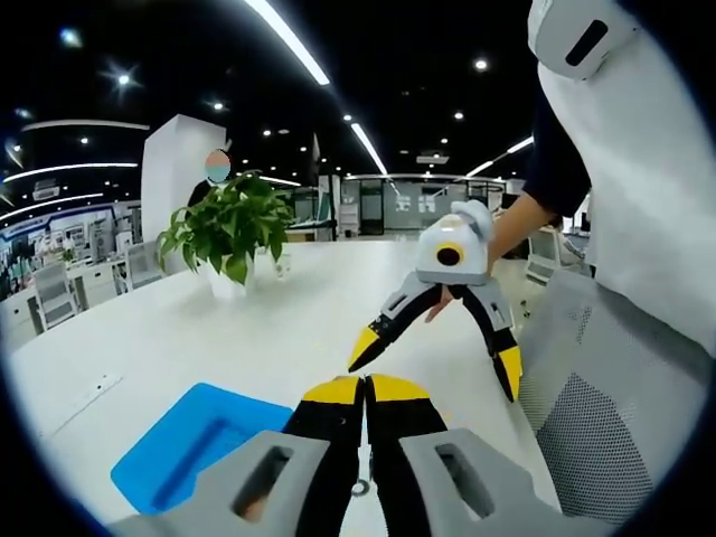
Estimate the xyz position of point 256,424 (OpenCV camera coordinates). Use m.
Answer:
(-0.105, 0.154, 0.179)

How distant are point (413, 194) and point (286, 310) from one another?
209.12 inches

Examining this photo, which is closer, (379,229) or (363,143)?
(363,143)

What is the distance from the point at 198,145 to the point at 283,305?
132.68 inches

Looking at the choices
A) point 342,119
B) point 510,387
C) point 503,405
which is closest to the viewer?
point 510,387

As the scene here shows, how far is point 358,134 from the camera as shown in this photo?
404.1 cm

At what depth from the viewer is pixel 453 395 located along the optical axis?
243mm

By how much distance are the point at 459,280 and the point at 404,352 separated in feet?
0.560

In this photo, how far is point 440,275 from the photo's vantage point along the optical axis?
0.237 metres

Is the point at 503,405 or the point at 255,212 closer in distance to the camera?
the point at 503,405

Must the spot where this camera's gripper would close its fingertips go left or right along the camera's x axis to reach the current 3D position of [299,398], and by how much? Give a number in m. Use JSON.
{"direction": "left", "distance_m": 0.081}

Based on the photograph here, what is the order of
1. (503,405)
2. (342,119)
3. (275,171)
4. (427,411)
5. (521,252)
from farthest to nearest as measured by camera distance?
(275,171), (521,252), (342,119), (503,405), (427,411)

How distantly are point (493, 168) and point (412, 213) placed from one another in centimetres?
249.1

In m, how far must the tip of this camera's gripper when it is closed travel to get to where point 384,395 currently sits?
0.031

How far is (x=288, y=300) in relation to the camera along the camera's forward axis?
1.916 feet

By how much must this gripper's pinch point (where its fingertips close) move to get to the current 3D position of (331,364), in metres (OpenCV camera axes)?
(-0.049, 0.081, 0.208)

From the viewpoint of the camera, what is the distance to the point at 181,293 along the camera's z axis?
0.619m

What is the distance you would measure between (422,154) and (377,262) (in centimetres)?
502.1

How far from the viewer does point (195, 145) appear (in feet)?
7.699

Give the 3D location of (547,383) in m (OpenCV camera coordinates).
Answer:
(0.238, 0.147, 0.206)

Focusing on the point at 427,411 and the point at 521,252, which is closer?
the point at 427,411

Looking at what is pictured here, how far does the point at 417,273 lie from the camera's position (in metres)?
0.250

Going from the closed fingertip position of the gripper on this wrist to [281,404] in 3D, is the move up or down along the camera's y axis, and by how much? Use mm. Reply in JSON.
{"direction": "down", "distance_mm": 103}

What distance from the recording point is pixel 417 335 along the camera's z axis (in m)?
0.398

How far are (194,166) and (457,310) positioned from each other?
3512 millimetres

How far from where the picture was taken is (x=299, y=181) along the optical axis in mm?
5177

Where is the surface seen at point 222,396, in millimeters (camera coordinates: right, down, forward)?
(-141, 129, 181)
